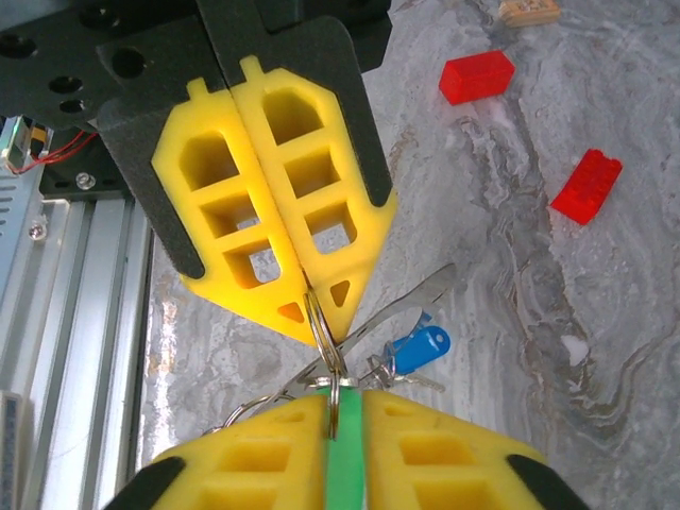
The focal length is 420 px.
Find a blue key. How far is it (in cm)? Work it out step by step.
Location: (428, 342)
Edges: (396, 360), (446, 333)
Size in the image = √((446 - 396)² + (360 - 333)²) = 57 px
Real size ≈ 3.8 cm
Distance from the camera = focal length · real size / size in the image = 420 · 3.8 / 57 = 28.0 cm
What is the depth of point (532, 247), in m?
0.326
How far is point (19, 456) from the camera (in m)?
0.234
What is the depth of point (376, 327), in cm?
28.7
